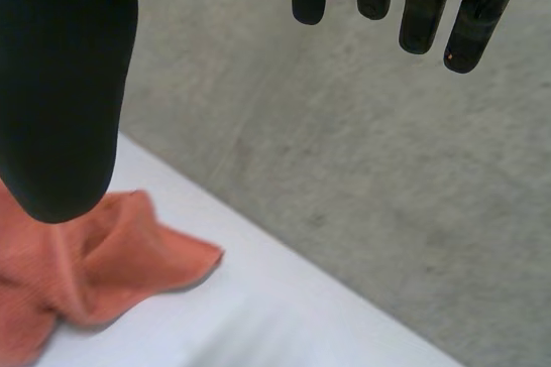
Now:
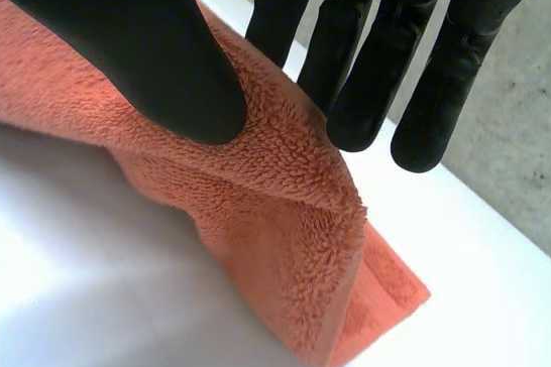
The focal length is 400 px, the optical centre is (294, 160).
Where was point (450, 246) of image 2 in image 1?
[246, 296]
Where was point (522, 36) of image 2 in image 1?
[286, 111]
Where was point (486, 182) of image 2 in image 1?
[282, 229]
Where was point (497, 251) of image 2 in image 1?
[288, 288]
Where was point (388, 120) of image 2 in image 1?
[196, 187]
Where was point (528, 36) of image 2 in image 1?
[290, 111]
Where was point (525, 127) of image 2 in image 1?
[300, 181]
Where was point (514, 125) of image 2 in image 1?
[292, 180]
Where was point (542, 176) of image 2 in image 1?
[319, 217]
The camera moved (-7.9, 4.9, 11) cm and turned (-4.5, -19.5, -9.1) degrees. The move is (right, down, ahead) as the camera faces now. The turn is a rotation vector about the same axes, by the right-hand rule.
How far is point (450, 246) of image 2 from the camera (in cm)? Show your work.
Same point in image 1: (246, 296)
Lens distortion: small
Without the rotation = (246, 296) rotated by (4.5, 19.5, 9.1) degrees = (364, 264)
Shift in x = 364 − 450 = -86 px
Pixels from centre = 364 − 294 = 70 px
Depth = (focal length × move right − pixels from centre × move ahead) / shift = (400 × (-7.9) − 70 × 11) / (-86) = (-3160 − 770) / (-86) = -3930 / (-86) = 45.7 cm
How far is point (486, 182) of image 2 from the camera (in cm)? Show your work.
Same point in image 1: (282, 229)
Lens distortion: small
Without the rotation = (282, 229) rotated by (4.5, 19.5, 9.1) degrees = (412, 207)
Shift in x = 412 − 486 = -74 px
Pixels from centre = 412 − 294 = 118 px
Depth = (focal length × move right − pixels from centre × move ahead) / shift = (400 × (-7.9) − 118 × 11) / (-74) = (-3160 − 1298) / (-74) = -4458 / (-74) = 60.2 cm
